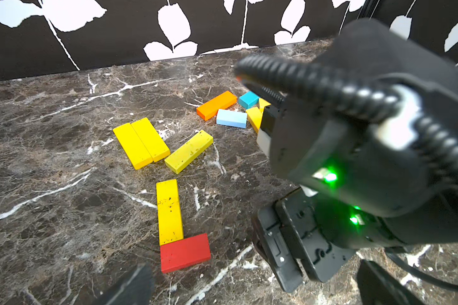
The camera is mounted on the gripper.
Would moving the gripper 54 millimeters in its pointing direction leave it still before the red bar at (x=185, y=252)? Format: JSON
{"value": true}
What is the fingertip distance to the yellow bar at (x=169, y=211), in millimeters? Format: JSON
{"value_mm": 236}
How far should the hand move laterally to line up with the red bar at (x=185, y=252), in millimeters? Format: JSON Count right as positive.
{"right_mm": -84}
